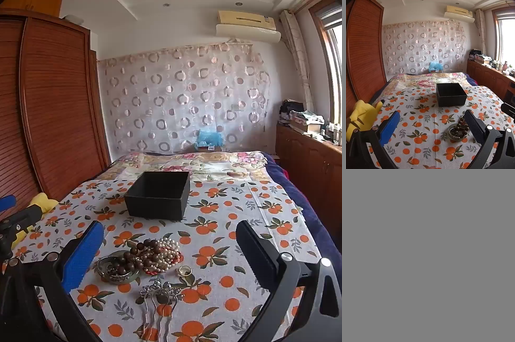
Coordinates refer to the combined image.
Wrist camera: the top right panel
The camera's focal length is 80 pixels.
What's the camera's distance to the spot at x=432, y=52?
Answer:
Approx. 2.049 m
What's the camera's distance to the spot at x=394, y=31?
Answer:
Approx. 1.645 m
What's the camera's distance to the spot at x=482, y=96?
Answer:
Approx. 0.403 m
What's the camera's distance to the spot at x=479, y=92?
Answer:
Approx. 0.447 m
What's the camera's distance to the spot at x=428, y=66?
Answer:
Approx. 2.203 m
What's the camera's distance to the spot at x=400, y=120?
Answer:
Approx. 0.277 m
